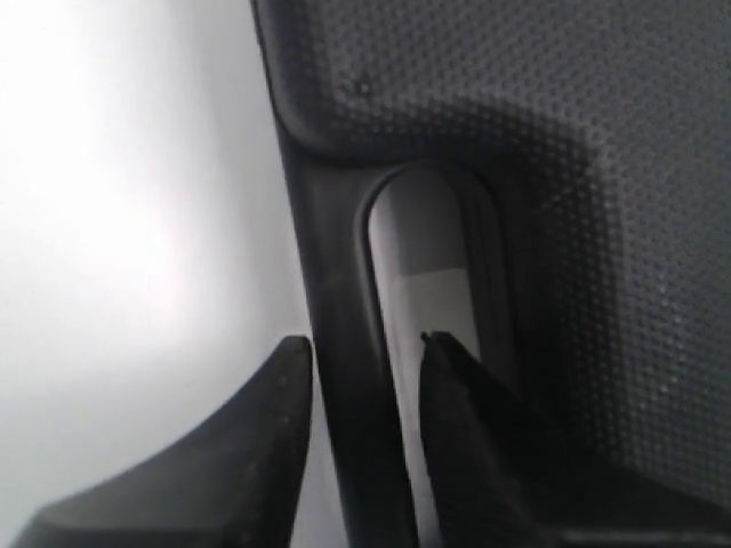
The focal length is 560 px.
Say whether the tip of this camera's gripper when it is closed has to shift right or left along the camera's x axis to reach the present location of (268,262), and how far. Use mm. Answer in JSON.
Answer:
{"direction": "left", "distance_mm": 25}

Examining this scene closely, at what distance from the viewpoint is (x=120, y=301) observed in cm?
13.4

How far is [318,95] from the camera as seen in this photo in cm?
8.2

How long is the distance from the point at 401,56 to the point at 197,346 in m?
0.089

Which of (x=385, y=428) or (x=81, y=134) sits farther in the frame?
(x=81, y=134)

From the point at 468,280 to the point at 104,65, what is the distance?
99mm

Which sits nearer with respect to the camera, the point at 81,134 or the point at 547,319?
the point at 547,319

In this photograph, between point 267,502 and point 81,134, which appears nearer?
point 267,502

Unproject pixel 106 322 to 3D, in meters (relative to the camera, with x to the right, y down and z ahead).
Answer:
(-0.061, 0.017, 0.134)

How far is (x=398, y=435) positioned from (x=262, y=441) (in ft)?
0.136

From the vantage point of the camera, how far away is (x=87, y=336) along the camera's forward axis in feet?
0.440

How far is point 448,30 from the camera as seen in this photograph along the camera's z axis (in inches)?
3.16

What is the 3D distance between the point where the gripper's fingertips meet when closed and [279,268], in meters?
0.039

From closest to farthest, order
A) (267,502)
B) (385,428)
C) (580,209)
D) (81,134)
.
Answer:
(267,502)
(580,209)
(385,428)
(81,134)

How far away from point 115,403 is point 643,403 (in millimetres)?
114

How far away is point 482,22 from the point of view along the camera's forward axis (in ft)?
0.264

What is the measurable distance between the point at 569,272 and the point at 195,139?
0.290 ft

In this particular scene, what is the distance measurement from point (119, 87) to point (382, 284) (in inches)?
3.01

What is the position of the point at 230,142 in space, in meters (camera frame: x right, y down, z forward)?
(-0.031, -0.025, 0.133)

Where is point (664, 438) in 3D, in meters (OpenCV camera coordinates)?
(0.049, 0.031, 0.092)

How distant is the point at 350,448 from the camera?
108mm

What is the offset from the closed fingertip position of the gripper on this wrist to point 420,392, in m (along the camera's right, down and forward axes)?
(0.011, -0.001, 0.000)

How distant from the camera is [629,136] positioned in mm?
85

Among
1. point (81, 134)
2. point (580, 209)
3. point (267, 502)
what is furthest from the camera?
point (81, 134)

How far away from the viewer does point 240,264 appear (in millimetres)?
136

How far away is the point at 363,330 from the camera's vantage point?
104mm

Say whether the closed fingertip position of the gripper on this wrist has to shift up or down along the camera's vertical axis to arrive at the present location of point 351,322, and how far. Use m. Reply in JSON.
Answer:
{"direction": "up", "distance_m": 0.018}
